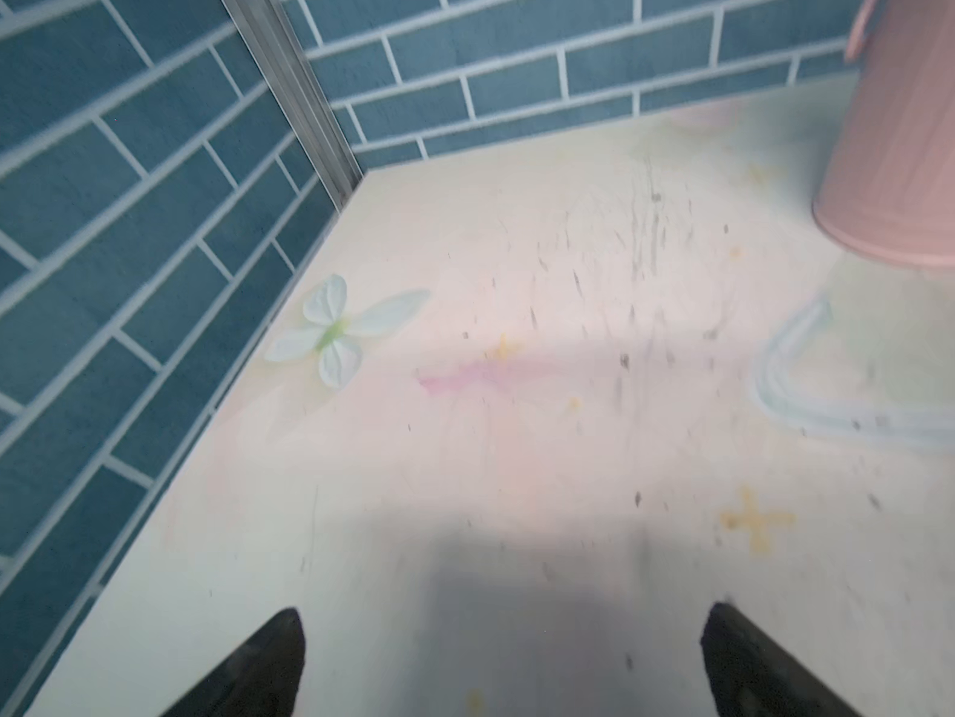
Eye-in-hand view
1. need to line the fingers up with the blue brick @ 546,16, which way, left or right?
Right.
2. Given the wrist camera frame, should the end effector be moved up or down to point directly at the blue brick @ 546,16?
Up.
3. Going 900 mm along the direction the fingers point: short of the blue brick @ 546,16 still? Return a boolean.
False
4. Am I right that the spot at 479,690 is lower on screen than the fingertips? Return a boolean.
True.
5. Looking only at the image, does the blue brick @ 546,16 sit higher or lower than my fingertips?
Higher.
